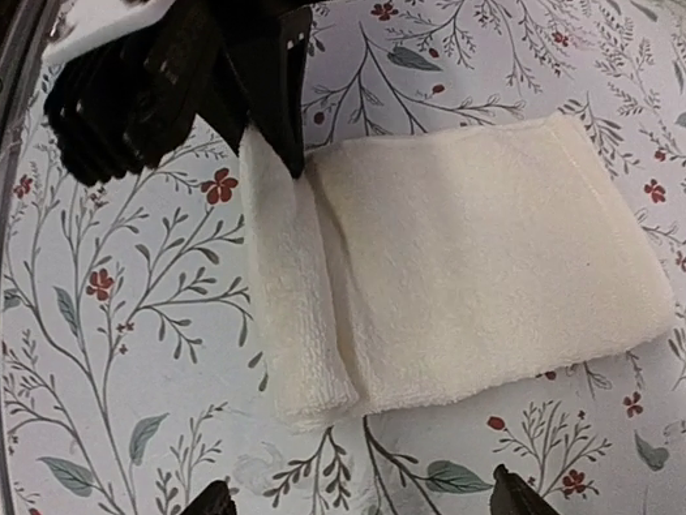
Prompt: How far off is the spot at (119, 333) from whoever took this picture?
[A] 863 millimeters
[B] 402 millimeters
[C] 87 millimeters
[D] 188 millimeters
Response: D

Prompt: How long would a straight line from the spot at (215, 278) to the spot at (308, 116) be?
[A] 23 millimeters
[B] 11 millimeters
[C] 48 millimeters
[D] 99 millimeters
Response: D

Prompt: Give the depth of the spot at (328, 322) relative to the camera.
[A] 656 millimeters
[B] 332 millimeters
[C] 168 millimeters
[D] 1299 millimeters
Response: C

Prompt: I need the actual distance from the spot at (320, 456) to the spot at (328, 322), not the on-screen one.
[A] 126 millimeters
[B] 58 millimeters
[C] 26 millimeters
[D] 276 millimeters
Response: B

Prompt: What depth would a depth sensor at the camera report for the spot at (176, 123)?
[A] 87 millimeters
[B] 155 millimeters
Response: A

